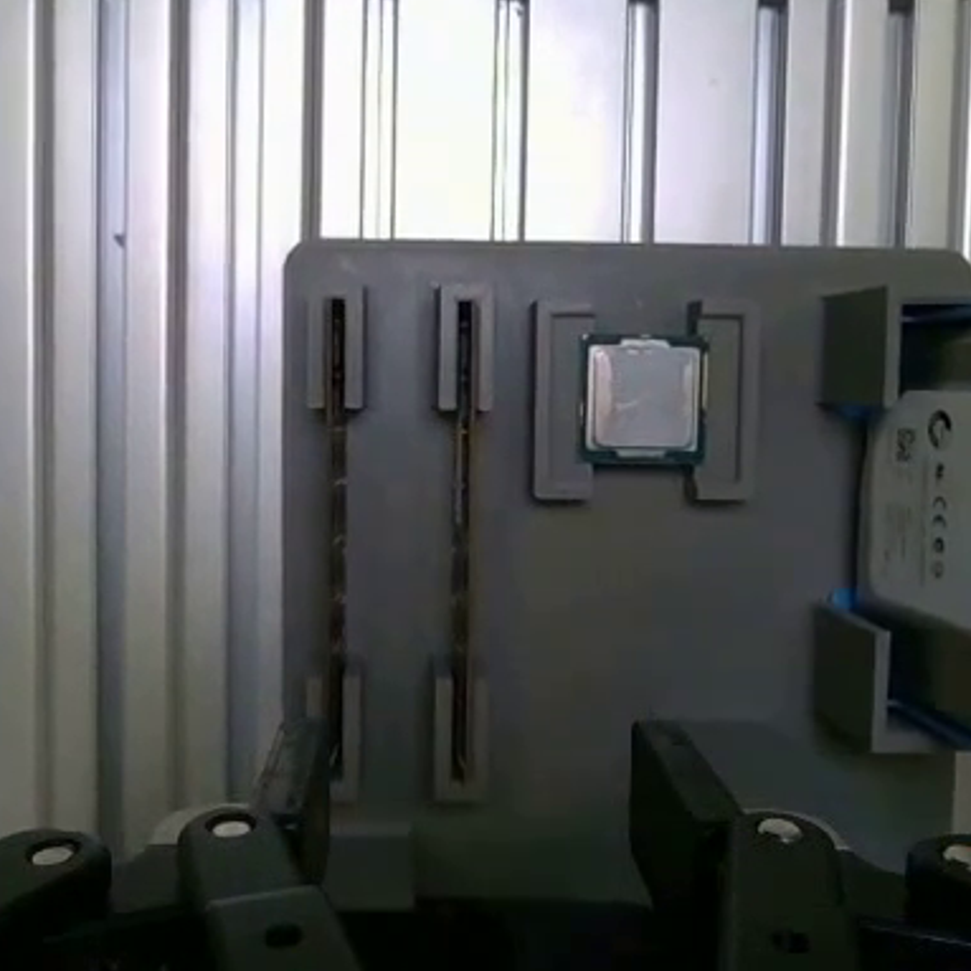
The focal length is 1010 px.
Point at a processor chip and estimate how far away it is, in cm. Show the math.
Location: (642, 381)
Endpoints: (643, 338), (643, 462)
Apparent size = 462 − 338 = 124 px
Real size ≈ 3.5 cm
Depth = focal length × real size ÷ apparent size = 1010 × 3.5 ÷ 124 = 28.5 cm
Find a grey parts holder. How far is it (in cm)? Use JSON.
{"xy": [637, 591], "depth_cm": 29.8}
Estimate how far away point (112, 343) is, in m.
0.30
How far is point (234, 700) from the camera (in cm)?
30.3
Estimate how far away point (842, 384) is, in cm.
28.3
